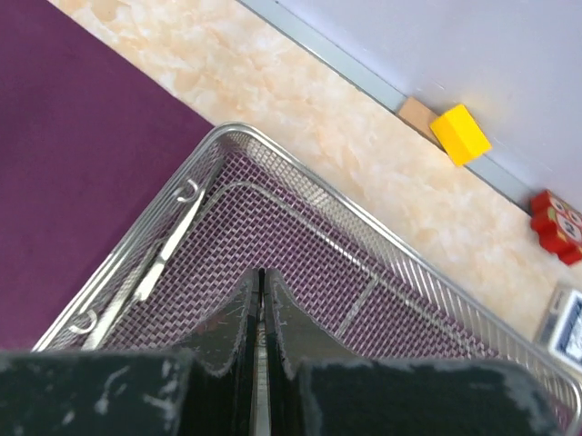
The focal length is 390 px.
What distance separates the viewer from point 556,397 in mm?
311

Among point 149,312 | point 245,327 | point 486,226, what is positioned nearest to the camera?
point 245,327

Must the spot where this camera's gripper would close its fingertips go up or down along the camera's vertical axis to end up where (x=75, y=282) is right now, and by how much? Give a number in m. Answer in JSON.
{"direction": "down", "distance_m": 0.032}

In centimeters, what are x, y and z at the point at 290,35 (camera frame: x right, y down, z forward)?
(-0.1, -17.5, 37.9)

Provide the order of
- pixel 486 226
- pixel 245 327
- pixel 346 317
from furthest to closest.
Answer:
pixel 486 226 → pixel 346 317 → pixel 245 327

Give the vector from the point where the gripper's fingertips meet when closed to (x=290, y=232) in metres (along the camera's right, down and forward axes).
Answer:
(0.010, -0.008, 0.201)

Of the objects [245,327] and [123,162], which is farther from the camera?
[123,162]

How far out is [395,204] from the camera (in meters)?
0.369

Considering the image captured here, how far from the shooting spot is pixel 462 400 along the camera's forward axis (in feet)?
0.104

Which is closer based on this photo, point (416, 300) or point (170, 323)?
point (170, 323)

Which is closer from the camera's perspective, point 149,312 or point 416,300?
point 149,312

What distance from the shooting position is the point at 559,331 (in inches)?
14.29

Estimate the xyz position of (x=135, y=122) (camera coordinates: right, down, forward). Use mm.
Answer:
(-135, -83, 336)

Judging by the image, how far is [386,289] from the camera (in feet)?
1.167

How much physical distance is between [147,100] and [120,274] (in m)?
0.159

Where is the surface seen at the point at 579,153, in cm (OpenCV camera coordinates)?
(24.3, -5.5, 33.9)

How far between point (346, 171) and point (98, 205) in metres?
0.218

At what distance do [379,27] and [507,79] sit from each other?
0.376ft

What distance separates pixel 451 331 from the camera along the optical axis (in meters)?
0.362

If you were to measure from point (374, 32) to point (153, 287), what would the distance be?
11.64 inches

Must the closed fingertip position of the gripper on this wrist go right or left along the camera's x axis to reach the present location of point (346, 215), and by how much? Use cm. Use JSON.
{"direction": "right", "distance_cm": 5.4}

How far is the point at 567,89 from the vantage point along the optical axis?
0.295 metres

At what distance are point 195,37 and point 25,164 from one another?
185 millimetres

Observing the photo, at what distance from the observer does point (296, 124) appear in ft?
1.187

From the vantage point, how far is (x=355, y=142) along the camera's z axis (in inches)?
14.57

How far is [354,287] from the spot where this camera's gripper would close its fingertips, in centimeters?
21.6

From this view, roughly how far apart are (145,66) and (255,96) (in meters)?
0.102
